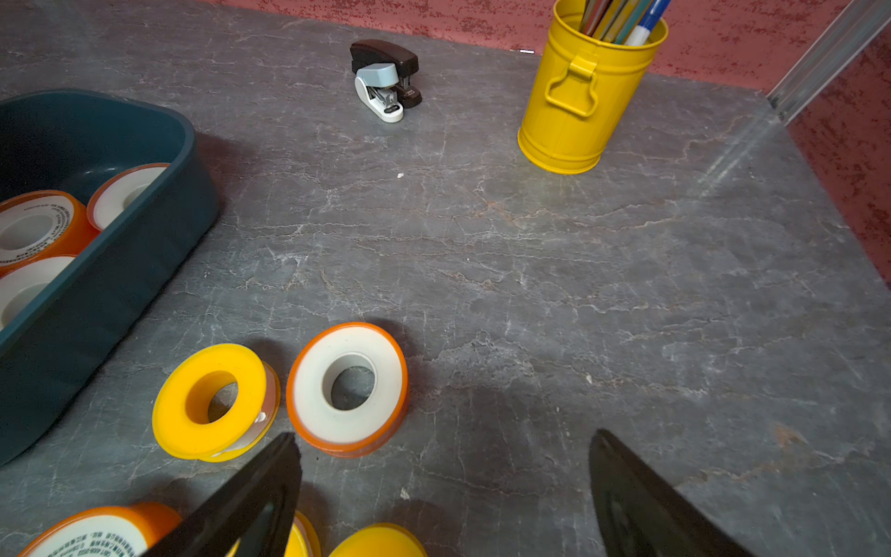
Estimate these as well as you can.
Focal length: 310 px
fingertip distance (the orange-rimmed roll at (347, 390)) - 12.9 cm
forward gap from the jaw tips along the gripper's axis to the yellow neighbour at (214, 400) - 7.9 cm
the yellow neighbour at (214, 400) sideways correction - 14.3 cm left
